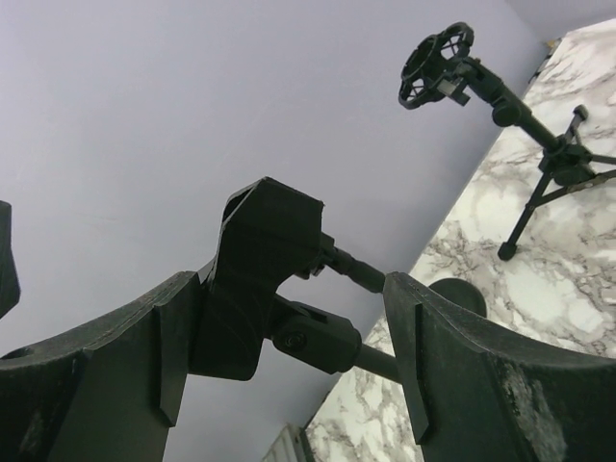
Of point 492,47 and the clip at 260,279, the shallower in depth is the clip at 260,279.
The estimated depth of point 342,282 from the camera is 59.5 centimetres.
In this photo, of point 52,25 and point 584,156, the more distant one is point 52,25.
